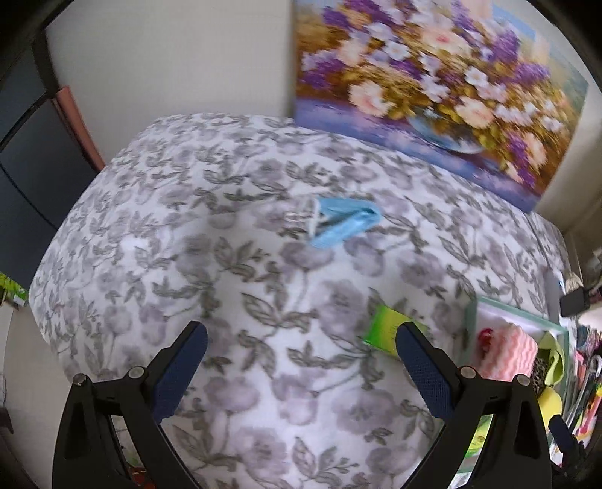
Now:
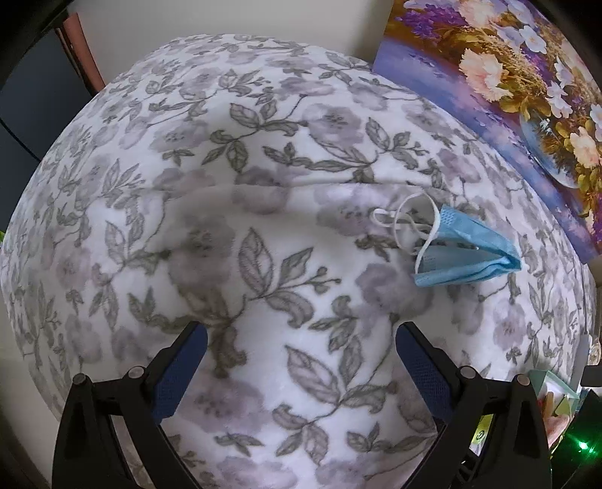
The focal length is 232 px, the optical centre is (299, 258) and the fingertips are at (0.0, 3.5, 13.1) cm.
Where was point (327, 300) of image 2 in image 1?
[262, 264]
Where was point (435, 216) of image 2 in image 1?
[315, 204]
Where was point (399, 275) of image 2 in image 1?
[306, 246]
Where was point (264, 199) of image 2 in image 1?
[225, 220]
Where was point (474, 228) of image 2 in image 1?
[338, 203]
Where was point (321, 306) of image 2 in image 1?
[259, 268]
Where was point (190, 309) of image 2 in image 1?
[189, 282]
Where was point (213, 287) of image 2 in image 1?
[201, 269]
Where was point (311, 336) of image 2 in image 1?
[255, 284]
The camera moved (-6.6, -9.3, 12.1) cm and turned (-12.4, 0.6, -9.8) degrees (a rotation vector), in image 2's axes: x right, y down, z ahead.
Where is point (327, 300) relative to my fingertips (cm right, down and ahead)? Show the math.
In image 1: (262, 264)
Lens distortion: small
Corrected for the turn = (262, 264) rotated by (12.4, -0.6, 9.8) degrees = (263, 207)
Disparity in y = 207 − 300 = -93 px
Pixels from centre = 207 − 258 = -51 px
Depth = (focal length × move down − pixels from centre × move ahead) ÷ disparity = (232 × (-9.3) − (-51) × 12.1) ÷ (-93) = (-2157.6 − (-617.1)) ÷ (-93) = -1540.5 ÷ (-93) = 16.6 cm
Right of the camera = (x − centre x) × depth ÷ focal length = (327 − 299) × 16.6 ÷ 232 = 2.0 cm
Down from the camera = (y − centre y) × depth ÷ focal length = (300 − 258) × 16.6 ÷ 232 = 3.0 cm
Offset = (right, down, depth) − fingertips = (2.0, 3.0, 16.6) − (0.0, 3.5, 13.1) = (2.0, -0.5, 3.5) cm
Between the fingers? no
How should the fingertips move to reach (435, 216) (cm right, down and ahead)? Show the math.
In image 1: (315, 204)
Lens distortion: too large to triangulate
Depth ≈ 14.7 cm
Right of the camera ≈ 10.0 cm
Down from the camera ≈ -3.1 cm
Offset = (right, down, depth) − fingertips = (10.0, -3.1, 14.7) − (0.0, 3.5, 13.1) = (10.0, -6.6, 1.6) cm
Between the fingers? no
